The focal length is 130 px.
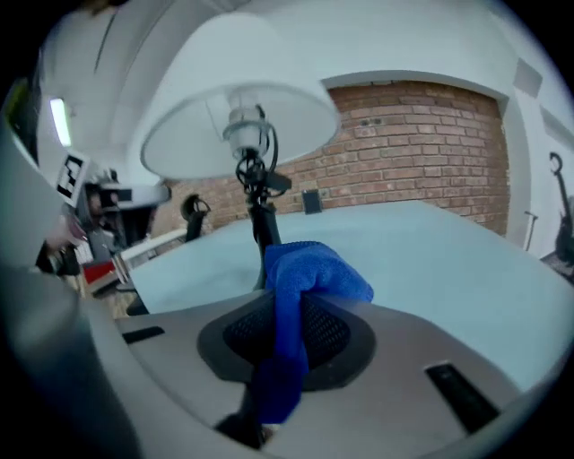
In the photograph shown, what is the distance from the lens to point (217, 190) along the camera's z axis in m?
1.099

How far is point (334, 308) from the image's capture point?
7.0 centimetres

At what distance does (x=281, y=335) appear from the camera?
87 millimetres

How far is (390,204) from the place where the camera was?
59.9 cm

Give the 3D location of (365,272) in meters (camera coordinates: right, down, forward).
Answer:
(0.131, 0.081, 0.204)

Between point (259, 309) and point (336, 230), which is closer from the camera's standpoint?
point (259, 309)

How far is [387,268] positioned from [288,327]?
0.661 ft

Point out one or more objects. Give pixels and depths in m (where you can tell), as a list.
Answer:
- dark lamp stem (261, 210)
- shade (235, 58)
- blue cloth (301, 288): 0.092 m

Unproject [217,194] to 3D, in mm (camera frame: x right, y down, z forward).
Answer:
(-635, -278, 1112)

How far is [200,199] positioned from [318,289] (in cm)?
104.5

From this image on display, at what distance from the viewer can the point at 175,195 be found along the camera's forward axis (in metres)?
1.431

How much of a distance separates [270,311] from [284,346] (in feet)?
0.114

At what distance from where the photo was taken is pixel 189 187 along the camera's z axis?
49.46 inches

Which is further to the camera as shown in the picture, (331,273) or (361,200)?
(361,200)

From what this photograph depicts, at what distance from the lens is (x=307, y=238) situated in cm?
41.5

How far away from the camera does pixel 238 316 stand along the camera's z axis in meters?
0.062

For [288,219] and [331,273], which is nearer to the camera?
[331,273]

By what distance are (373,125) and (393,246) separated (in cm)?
69.5
